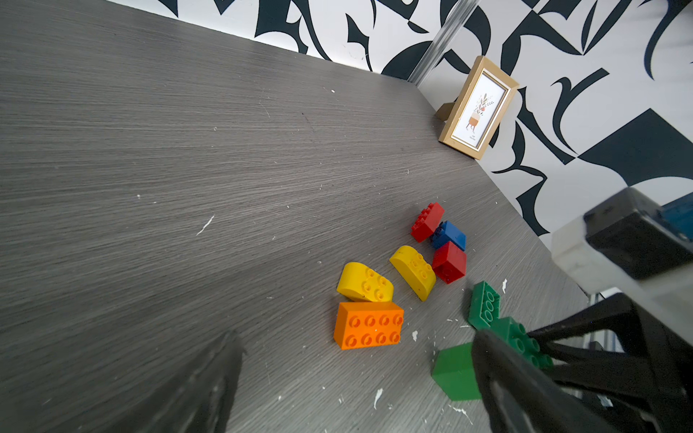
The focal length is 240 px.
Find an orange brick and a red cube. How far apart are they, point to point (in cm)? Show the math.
Orange brick: pixel (369, 322), depth ≈ 21.9 cm
Red cube: pixel (451, 257), depth ≈ 32.8 cm
Difference in the image plane ≈ 12.3 cm
Depth difference = 32.8 − 21.9 = 10.9 cm
Total distance = √(difference in the image plane² + depth difference²) = √(12.3² + 10.9²) = 16.4 cm
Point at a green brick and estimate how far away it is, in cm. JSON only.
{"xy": [453, 370], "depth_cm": 23.3}
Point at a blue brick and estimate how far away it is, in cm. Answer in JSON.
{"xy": [448, 233], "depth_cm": 35.5}
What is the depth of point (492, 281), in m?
0.40
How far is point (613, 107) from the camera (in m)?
0.53
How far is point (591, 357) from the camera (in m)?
0.18
